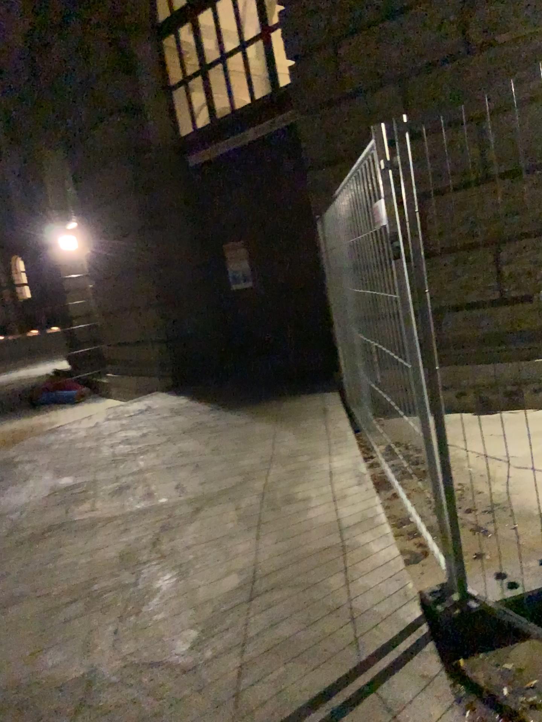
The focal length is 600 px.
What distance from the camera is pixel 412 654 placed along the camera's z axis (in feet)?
7.07

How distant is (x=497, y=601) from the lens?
2.20 metres

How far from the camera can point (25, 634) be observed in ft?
8.88

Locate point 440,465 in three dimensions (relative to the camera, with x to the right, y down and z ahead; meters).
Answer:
(0.65, 0.43, 2.31)

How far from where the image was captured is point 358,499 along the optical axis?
138 inches

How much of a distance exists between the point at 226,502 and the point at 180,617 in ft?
3.82

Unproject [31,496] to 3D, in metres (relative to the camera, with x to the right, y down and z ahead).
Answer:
(-1.79, 1.08, 4.52)

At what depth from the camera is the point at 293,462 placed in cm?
426

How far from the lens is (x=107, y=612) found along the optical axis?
9.07 ft

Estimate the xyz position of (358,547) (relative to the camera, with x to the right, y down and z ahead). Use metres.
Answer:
(0.44, 0.95, 2.95)

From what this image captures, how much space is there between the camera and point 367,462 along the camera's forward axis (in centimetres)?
400

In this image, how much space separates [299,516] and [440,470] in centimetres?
127

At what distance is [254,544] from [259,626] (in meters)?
0.70

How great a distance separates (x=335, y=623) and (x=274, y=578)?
47cm

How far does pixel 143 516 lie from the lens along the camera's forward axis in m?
3.76

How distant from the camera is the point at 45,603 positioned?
2.94 meters
